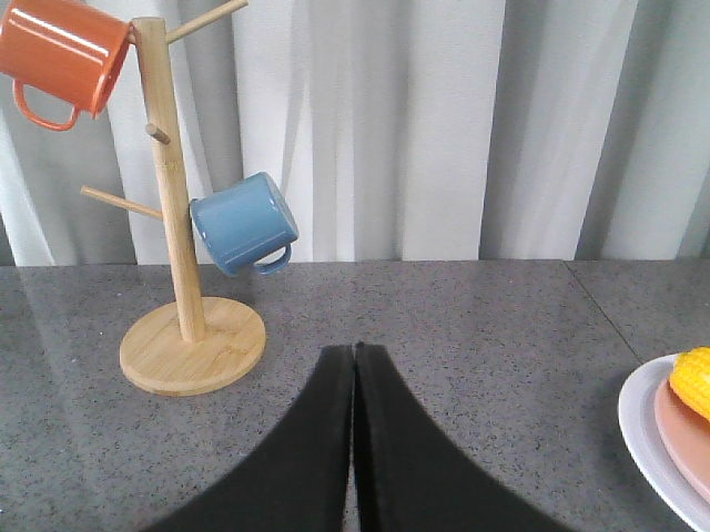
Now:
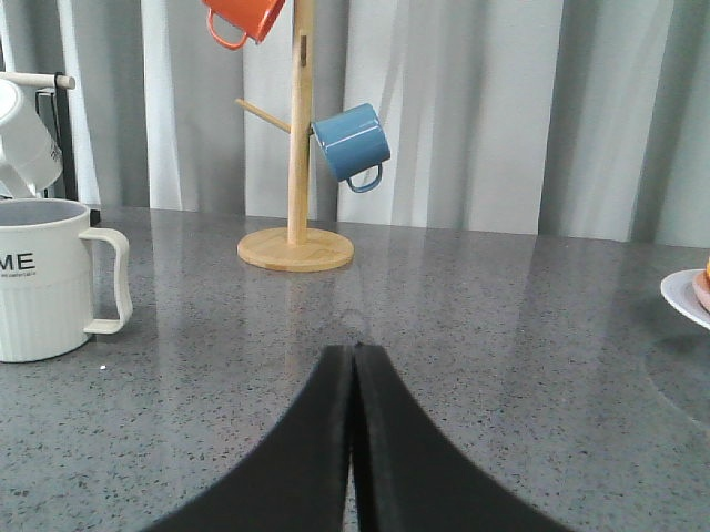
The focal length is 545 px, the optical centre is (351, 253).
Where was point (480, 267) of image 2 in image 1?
[415, 344]
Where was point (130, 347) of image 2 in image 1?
out of view
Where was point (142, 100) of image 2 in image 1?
out of view
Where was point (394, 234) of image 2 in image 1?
[316, 283]
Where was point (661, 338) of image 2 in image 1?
[619, 476]
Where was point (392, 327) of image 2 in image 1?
hidden
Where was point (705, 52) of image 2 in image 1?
[672, 46]
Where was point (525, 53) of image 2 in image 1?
[458, 62]
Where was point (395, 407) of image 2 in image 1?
on the gripper
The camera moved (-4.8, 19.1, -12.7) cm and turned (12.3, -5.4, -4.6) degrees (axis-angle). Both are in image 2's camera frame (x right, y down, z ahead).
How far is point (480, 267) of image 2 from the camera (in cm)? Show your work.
In image 1: (415, 344)
Lens distortion: small
Corrected for the turn = (415, 344) rotated by (-12.3, 5.4, 4.6) degrees = (461, 481)
Shift in y = 481 - 267 = 214 px
Pixels from centre = 481 - 253 = 228 px
Depth = (focal length * move down - pixels from centre * move ahead) / shift = (545 * 19.1 - 228 * (-12.7)) / 214 = (10409.5 - (-2895.6)) / 214 = 13305.1 / 214 = 62.2 cm
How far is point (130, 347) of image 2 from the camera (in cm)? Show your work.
In image 1: out of view, so can't triangulate
Depth ~ 40.5 cm
